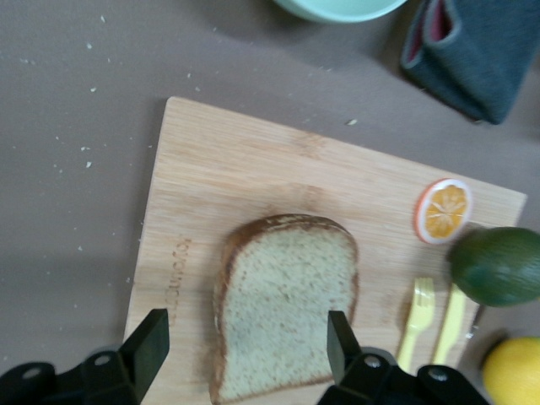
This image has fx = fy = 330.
In gripper coordinates, how is the wooden cutting board near (245,160) offset from the fingertips?
A: left 0.3in; up 3.2in; forward 2.5in
B: left 0.3in; down 3.2in; forward 2.5in
A: left 0.3in; up 3.2in; forward 2.5in
In gripper coordinates, how is the orange slice near (443,210) offset from the fingertips?
A: left 6.1in; up 1.6in; forward 4.5in
B: left 6.1in; down 1.6in; forward 4.5in
C: right 6.1in; up 1.6in; forward 4.5in
D: right 6.1in; down 1.6in; forward 4.5in
C: right 6.1in; up 1.6in; forward 4.5in
